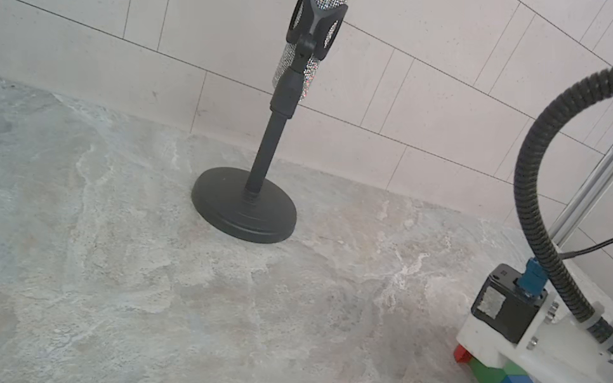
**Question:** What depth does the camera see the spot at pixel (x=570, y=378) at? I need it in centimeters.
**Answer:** 22.6 centimeters.

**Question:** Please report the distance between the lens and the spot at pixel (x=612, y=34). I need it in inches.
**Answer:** 25.1 inches.

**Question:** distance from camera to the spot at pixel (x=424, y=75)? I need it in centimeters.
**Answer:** 61.2 centimeters.

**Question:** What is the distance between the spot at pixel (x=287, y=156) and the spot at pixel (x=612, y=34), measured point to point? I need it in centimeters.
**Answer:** 55.6 centimeters.

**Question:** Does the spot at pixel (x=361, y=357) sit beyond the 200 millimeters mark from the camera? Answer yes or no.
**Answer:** Yes.

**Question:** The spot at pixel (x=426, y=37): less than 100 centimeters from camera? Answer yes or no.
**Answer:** Yes.

